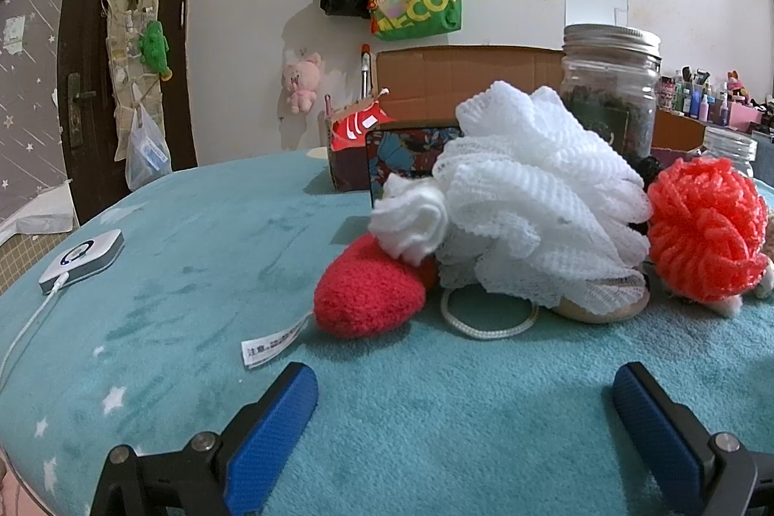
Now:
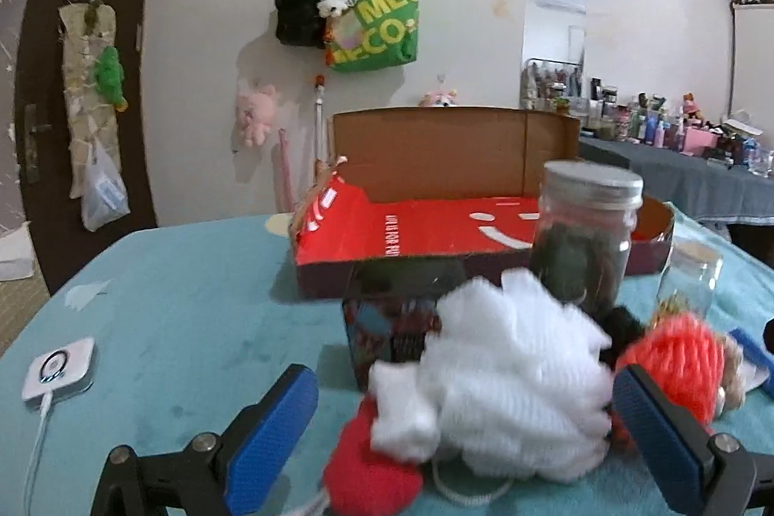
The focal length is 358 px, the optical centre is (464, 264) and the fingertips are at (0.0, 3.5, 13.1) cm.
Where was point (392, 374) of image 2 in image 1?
[405, 181]
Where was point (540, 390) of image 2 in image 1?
[561, 172]
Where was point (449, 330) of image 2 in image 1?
[466, 129]
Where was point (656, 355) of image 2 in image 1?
[690, 174]
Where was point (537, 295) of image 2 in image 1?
[558, 105]
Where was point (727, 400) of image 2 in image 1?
out of view
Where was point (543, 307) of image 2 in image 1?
[564, 114]
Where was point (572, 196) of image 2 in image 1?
[590, 41]
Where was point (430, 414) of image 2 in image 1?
[438, 191]
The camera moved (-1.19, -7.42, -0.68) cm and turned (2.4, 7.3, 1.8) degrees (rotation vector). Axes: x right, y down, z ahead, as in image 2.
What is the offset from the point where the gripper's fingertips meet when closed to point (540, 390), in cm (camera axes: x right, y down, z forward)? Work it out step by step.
In image 1: (561, 172)
Lens distortion: small
With the camera's turn undone = (561, 172) rotated by (-2.4, -7.3, -1.8) degrees = (510, 188)
Disparity in y = 188 - 390 = -202 px
Pixels from centre = 188 - 264 = -76 px
Depth = (focal length * move down - pixels from centre * move ahead) / disparity = (358 * (-7.42) - (-76) * (-0.68)) / (-202) = (-2656.36 - 51.68) / (-202) = -2708.04 / (-202) = 13.4 cm
Right of the camera ≈ 3.0 cm
Down from the camera ≈ 5.0 cm
Offset = (right, down, depth) - fingertips = (3.0, 5.0, 13.4) - (0.0, 3.5, 13.1) = (3.0, 1.5, 0.3) cm
Between the fingers? maybe
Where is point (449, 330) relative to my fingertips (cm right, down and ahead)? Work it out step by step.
In image 1: (466, 129)
Lens distortion: small
With the camera's turn undone = (466, 129) rotated by (-2.4, -7.3, -1.8) degrees = (416, 146)
Disparity in y = 146 - 330 = -184 px
Pixels from centre = 146 - 264 = -118 px
Depth = (focal length * move down - pixels from centre * move ahead) / disparity = (358 * (-7.42) - (-118) * (-0.68)) / (-184) = (-2656.36 - 80.24) / (-184) = -2736.6 / (-184) = 14.9 cm
Right of the camera = (x - centre x) * depth / focal length = (449 - 464) * 14.9 / 358 = -0.6 cm
Down from the camera = (y - centre y) * depth / focal length = (330 - 264) * 14.9 / 358 = 2.7 cm
Offset = (right, down, depth) - fingertips = (-0.6, 2.7, 14.9) - (0.0, 3.5, 13.1) = (-0.6, -0.8, 1.8) cm
Between the fingers? no
